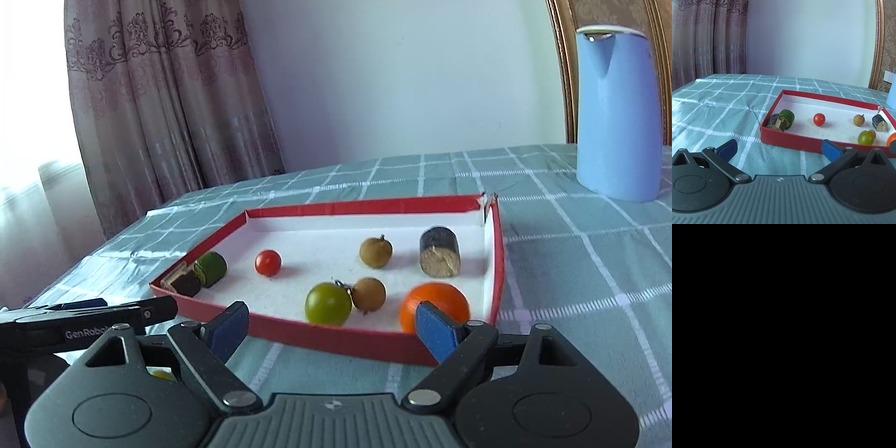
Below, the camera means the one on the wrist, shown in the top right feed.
[INFO] viewer distance to the surface at (783,163): 0.179 metres
[INFO] foreground pick, the shallow red tray located at (792,140) vs the surface at (845,164): the surface at (845,164)
[INFO] straight-line distance the red cherry tomato located at (819,119) to the green tomato located at (865,137): 0.102 metres
[INFO] nearer item, the surface at (864,74) vs the green tomato located at (865,137): the green tomato located at (865,137)
[INFO] the red cherry tomato located at (819,119) depth from viewpoint: 0.256 metres
[INFO] the surface at (816,154) depth estimate: 0.199 metres
[INFO] the surface at (735,33) depth value: 0.978 metres
[INFO] depth reading for the surface at (774,35): 1.048 metres
